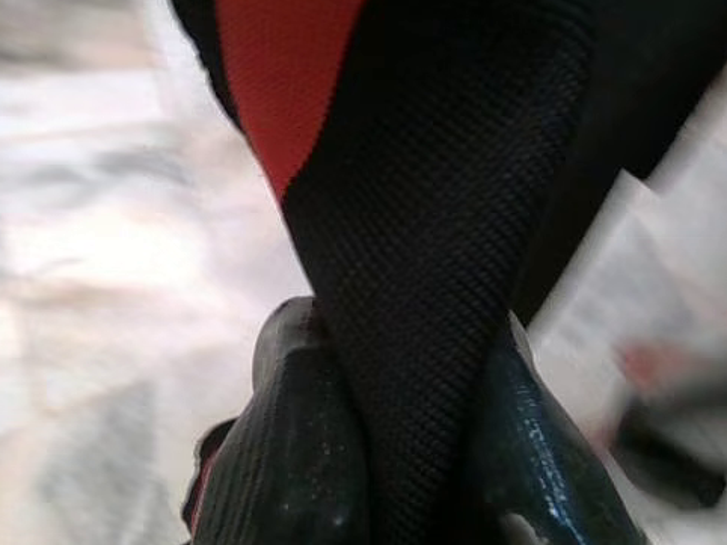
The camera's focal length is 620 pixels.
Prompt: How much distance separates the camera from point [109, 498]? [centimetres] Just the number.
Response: 76.8

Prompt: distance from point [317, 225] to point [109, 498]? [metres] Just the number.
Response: 0.832

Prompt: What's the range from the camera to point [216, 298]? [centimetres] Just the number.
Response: 87.9

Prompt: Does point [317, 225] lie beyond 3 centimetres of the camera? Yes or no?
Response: yes

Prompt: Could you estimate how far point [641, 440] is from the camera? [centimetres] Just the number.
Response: 50.3

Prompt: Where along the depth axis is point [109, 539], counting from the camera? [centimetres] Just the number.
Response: 74.8

